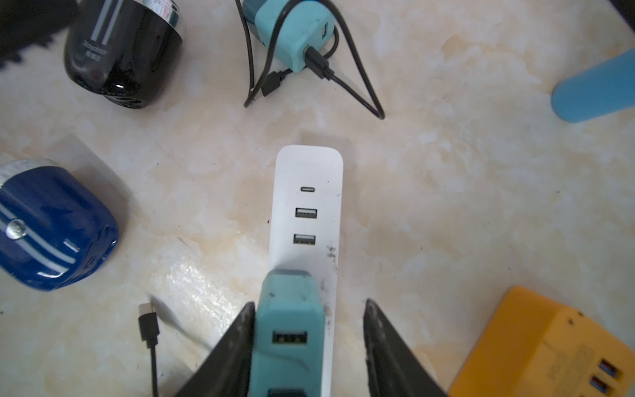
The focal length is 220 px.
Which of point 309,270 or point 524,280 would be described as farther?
point 524,280

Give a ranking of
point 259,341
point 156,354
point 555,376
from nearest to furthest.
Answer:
point 259,341 < point 555,376 < point 156,354

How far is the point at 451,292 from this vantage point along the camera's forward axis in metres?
0.15

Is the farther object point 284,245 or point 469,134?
point 469,134

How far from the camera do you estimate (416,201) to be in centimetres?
15.4

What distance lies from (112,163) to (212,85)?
0.09 m

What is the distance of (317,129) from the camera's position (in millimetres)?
158

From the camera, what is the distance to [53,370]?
0.15m

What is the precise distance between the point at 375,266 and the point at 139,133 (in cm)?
18.7

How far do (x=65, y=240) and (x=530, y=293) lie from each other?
0.925 feet

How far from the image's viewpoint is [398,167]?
0.512ft

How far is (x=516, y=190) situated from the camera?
0.15 m

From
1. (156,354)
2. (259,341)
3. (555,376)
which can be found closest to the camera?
(259,341)

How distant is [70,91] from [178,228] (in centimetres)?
12.2

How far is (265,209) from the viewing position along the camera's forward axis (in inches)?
6.06

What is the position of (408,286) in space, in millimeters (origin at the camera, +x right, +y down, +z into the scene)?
(67, 60, 150)

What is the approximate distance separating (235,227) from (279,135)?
6.7 cm

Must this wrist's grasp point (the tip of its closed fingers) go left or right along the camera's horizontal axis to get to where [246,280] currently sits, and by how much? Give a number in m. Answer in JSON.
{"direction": "left", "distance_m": 0.043}

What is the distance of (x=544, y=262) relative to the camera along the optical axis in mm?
152

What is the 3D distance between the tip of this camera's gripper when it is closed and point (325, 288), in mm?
31

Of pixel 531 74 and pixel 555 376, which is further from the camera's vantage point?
pixel 531 74

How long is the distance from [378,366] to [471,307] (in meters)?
0.11

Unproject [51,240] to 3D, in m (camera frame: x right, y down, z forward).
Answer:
(-0.147, 0.027, 0.126)

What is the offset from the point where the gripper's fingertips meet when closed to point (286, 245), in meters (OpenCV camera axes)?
(-0.014, -0.022, 0.030)

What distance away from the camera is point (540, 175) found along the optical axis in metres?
0.16

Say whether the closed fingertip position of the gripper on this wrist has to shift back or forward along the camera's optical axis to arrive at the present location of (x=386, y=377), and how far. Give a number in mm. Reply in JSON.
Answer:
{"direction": "back", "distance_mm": 24}

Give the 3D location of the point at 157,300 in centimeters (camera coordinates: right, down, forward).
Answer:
(-10.3, 6.9, 15.0)
